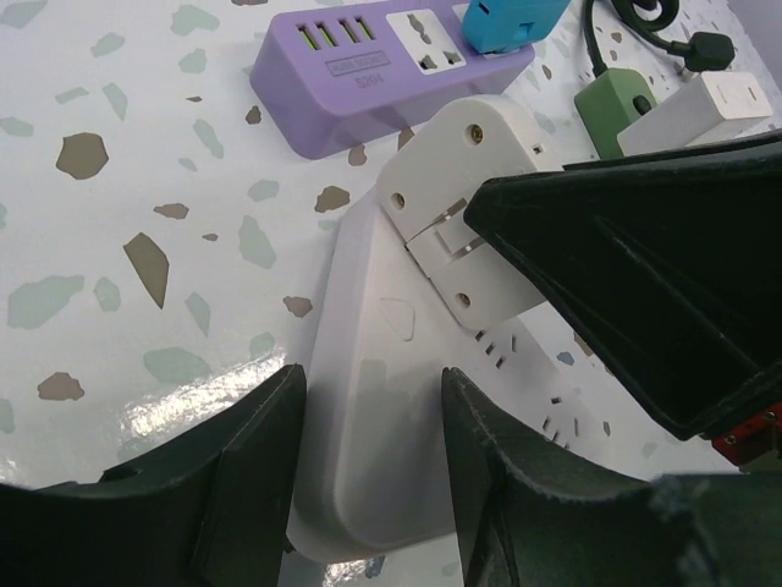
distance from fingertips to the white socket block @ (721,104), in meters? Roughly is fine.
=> 0.23m.
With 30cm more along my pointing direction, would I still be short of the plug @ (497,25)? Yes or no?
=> No.
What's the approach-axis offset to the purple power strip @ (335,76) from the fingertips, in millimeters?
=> 110mm along the approach axis.
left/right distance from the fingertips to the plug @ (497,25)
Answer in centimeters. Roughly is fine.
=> 6cm right or so.
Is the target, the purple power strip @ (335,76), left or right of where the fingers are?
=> Going by the photo, left.
